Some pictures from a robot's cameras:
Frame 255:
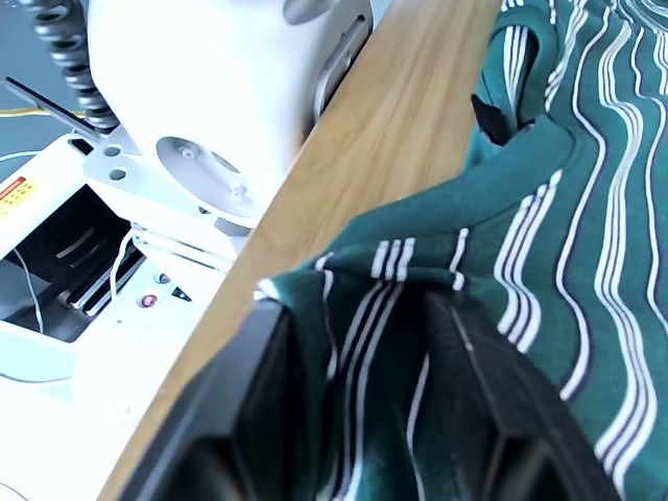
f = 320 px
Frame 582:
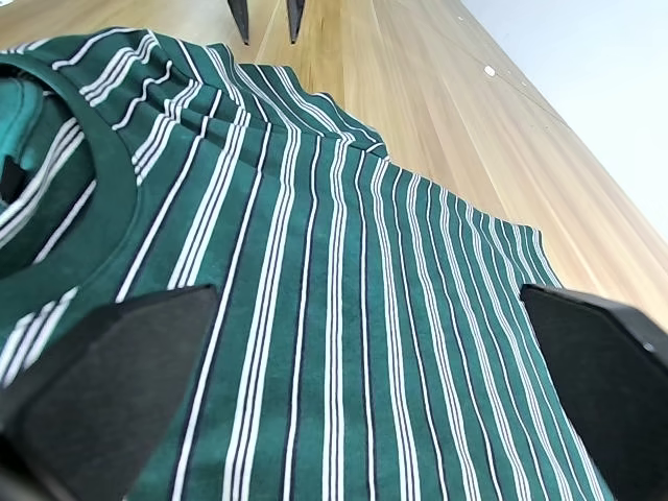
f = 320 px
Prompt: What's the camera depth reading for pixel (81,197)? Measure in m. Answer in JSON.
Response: {"value_m": 0.145}

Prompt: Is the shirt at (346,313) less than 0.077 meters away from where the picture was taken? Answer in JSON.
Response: {"value": false}

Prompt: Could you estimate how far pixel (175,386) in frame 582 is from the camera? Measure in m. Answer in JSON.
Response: {"value_m": 0.071}

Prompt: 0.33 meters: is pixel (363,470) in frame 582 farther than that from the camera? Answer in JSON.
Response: {"value": false}

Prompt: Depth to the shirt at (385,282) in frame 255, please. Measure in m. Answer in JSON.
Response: {"value_m": 0.088}

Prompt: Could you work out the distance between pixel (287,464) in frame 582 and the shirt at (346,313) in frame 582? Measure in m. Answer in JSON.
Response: {"value_m": 0.084}

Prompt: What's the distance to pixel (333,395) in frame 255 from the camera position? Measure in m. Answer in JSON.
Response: {"value_m": 0.077}

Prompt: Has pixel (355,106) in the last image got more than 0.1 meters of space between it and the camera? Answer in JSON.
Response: {"value": true}

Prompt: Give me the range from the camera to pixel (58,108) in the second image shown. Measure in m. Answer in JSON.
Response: {"value_m": 0.152}

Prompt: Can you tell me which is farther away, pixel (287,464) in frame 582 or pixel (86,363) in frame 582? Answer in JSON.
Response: {"value": "pixel (287,464) in frame 582"}

